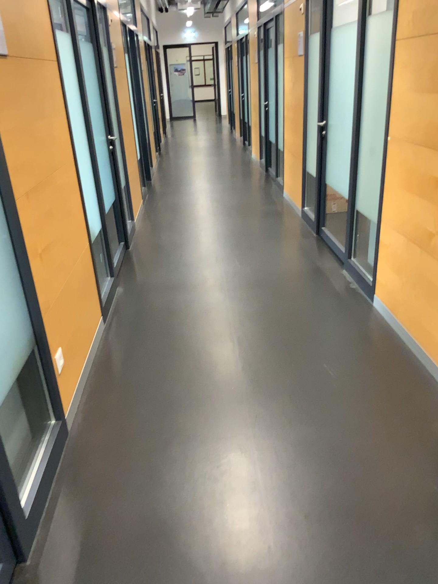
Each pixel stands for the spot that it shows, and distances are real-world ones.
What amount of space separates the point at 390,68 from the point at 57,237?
2033 mm

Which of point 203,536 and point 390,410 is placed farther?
point 390,410

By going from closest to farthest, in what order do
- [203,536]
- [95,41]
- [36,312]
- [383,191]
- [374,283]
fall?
[203,536]
[36,312]
[383,191]
[374,283]
[95,41]

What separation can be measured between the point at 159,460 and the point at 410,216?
178cm

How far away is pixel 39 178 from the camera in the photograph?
203cm

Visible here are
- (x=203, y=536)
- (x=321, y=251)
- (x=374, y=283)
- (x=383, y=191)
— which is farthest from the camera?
(x=321, y=251)

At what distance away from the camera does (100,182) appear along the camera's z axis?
350 cm

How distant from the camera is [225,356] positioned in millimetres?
2768

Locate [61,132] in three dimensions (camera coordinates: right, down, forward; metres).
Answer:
(-0.76, -0.74, 2.34)

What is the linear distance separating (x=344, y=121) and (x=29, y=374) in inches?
130

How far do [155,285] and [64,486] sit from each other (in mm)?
2013

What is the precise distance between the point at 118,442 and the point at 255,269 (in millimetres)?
2114

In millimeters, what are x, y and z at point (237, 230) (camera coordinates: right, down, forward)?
(193, -554, 4859)

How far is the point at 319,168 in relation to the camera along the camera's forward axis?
4590mm

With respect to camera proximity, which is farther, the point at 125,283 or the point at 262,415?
the point at 125,283

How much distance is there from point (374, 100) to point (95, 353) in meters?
2.42

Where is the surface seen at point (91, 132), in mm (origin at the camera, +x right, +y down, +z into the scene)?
(-873, -1056, 3334)

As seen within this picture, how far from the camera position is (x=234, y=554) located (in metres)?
1.62

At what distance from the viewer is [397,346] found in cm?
275

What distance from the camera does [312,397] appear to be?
238 centimetres

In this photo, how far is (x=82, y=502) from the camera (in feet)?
6.07

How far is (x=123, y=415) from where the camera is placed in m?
2.33

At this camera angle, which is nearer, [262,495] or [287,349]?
[262,495]
